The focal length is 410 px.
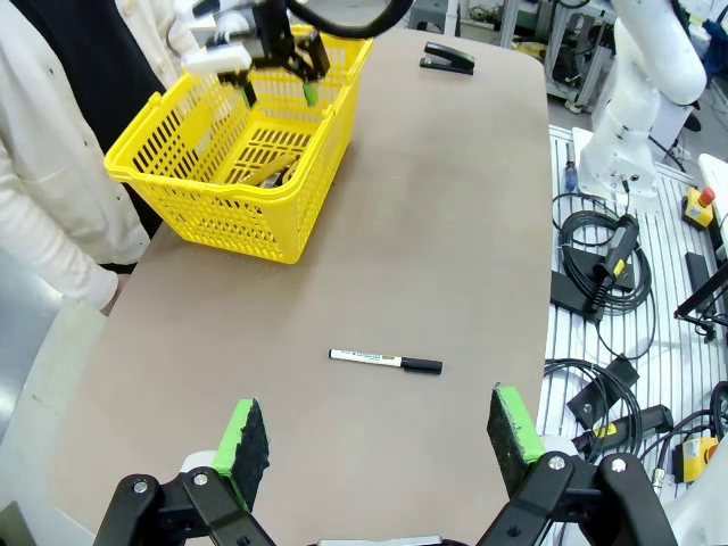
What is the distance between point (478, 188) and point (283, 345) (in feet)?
1.271

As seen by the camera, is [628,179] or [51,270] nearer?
[51,270]

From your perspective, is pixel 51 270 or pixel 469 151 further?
pixel 469 151

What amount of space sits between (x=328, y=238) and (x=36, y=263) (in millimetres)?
455

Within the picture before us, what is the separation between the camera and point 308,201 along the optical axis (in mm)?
503

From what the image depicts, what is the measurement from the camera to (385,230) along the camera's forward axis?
592 millimetres

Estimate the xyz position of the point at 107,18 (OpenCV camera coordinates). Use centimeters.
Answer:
(-36.6, -36.9, 42.6)

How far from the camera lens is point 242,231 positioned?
0.481m

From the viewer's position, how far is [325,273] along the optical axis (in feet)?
1.825

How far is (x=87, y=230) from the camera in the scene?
0.572 metres

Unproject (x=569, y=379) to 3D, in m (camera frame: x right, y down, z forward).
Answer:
(0.348, 0.174, 0.618)

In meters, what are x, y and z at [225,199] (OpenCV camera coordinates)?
(-0.142, -0.079, 0.410)

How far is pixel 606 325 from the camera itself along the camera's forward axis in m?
0.664

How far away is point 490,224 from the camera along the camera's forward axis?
59.8cm

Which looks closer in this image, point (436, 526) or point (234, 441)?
point (234, 441)

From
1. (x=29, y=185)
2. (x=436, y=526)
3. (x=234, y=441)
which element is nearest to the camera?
(x=234, y=441)

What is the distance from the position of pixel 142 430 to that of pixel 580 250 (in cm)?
80.1

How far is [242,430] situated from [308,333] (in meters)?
0.403

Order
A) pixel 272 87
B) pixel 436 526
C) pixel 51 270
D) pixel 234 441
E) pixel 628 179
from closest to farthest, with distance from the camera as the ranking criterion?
1. pixel 234 441
2. pixel 436 526
3. pixel 51 270
4. pixel 272 87
5. pixel 628 179

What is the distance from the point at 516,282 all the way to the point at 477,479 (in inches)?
10.66

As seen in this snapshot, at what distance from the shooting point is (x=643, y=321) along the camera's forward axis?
2.180 ft

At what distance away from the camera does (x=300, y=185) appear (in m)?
0.398

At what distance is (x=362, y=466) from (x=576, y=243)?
0.607 m
